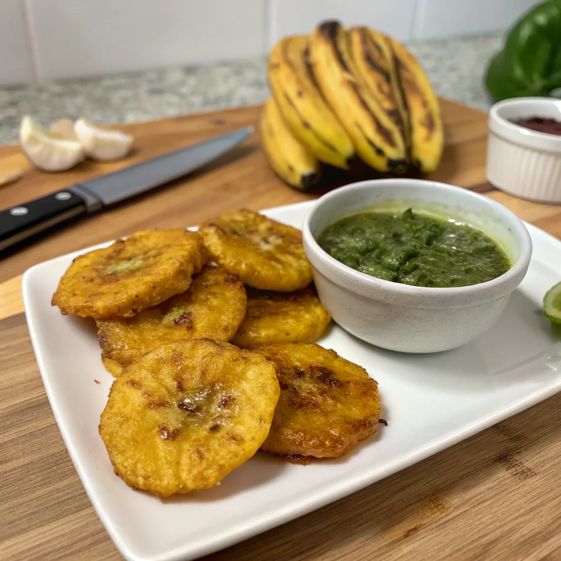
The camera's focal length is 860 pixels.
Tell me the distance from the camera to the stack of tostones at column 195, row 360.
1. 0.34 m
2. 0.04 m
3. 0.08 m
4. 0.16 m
1
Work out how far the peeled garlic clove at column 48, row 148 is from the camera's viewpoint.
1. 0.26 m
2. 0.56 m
2
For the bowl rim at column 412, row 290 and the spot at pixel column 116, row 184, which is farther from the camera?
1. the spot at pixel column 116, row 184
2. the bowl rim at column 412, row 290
1
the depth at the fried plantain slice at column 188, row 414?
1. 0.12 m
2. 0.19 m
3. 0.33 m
3
